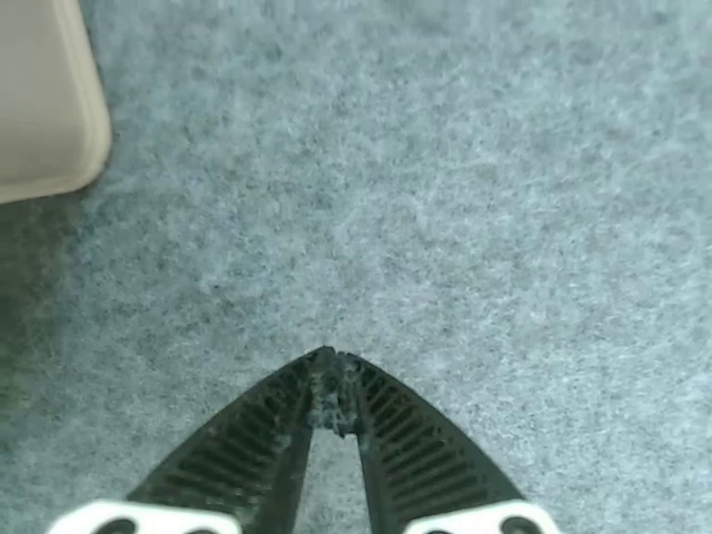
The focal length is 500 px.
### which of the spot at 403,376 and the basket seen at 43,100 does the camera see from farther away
The spot at 403,376 is farther.

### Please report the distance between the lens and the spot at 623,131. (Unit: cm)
The spot at 623,131 sits about 13.8 cm away.

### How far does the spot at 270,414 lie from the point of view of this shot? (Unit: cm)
The depth is 10.3 cm.

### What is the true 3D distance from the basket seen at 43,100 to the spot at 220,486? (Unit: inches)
~4.2 in

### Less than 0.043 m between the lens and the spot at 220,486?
no

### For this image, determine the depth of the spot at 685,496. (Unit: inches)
Somewhere near 6.2 in.

